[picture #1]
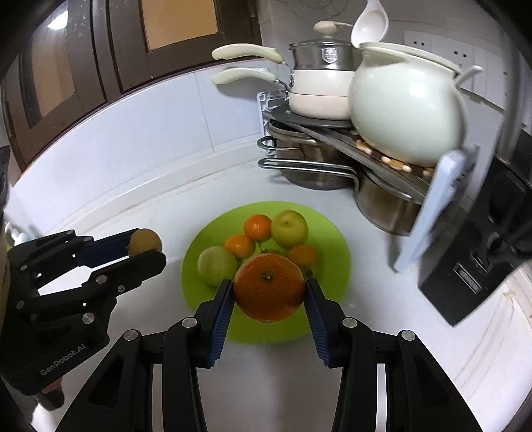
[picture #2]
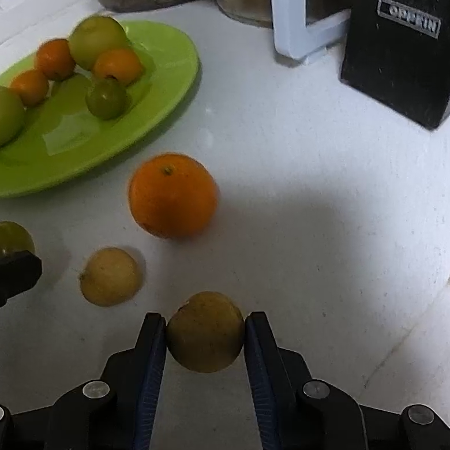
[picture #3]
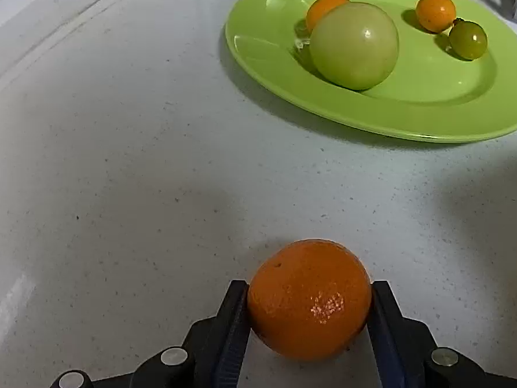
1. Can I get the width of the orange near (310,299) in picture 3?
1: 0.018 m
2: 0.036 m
2
